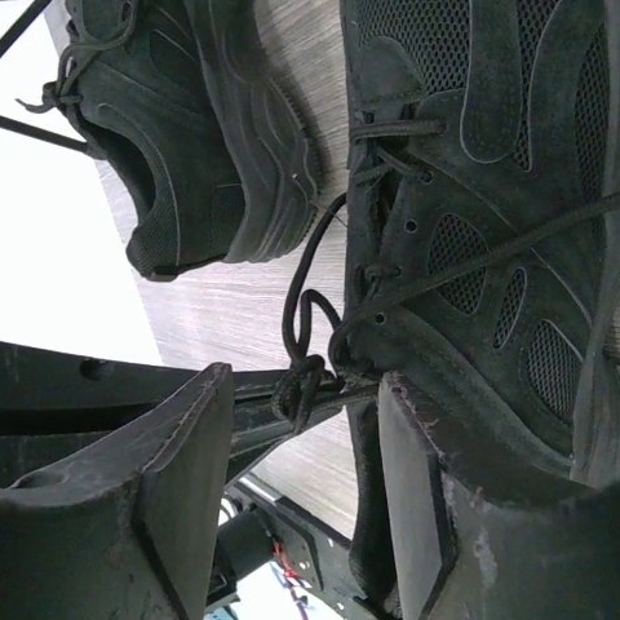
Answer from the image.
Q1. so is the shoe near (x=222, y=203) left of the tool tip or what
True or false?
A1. true

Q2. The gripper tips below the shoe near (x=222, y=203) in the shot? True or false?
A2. True.

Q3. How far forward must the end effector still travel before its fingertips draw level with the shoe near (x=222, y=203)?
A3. About 15.9 centimeters.

